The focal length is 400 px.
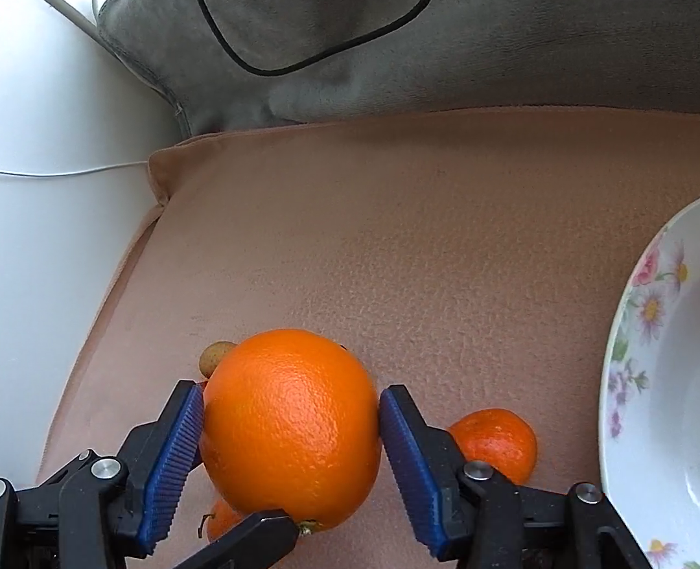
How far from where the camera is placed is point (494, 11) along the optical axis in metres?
0.15

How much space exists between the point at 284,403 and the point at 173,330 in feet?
0.74

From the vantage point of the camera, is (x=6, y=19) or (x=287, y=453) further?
(x=6, y=19)

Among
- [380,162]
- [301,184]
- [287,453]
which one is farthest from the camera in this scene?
[301,184]

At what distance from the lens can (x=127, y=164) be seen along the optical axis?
0.36m

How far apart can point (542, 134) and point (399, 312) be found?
0.441 ft

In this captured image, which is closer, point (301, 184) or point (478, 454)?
point (478, 454)

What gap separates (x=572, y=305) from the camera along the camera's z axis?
6.56 inches

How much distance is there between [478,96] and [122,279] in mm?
376

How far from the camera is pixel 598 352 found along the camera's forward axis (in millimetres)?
151

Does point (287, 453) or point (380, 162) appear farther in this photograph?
point (380, 162)

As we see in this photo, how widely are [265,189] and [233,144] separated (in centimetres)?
7.6

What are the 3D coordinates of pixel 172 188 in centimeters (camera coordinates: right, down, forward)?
(-19.2, -10.7, 39.8)

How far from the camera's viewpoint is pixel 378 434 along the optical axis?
4.86 inches

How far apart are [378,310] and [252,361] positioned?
10.8 centimetres

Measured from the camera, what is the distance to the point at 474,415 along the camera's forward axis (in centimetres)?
14.9

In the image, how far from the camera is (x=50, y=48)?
0.26m

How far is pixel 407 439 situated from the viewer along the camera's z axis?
9.4cm

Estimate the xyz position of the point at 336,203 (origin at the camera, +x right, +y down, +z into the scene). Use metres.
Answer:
(-0.008, -0.056, 0.271)

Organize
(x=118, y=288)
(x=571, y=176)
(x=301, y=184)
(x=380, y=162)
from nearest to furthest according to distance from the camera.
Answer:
(x=571, y=176) → (x=380, y=162) → (x=301, y=184) → (x=118, y=288)

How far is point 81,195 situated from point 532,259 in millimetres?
396

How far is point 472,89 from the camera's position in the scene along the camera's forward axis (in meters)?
0.20

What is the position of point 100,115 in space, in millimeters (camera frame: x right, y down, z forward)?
(-251, -180, 328)
